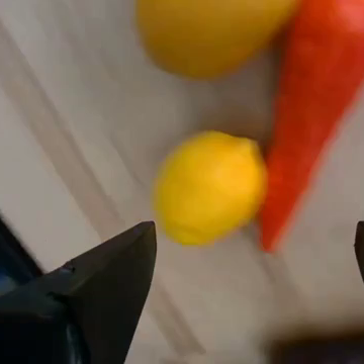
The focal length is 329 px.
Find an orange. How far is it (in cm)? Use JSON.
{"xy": [205, 32], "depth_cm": 12.5}
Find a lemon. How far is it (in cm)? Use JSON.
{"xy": [208, 187], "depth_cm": 16.7}
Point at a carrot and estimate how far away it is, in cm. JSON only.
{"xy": [321, 101], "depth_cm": 15.1}
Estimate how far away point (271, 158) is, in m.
0.179
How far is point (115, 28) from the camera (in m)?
0.169
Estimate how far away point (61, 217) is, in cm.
23.7
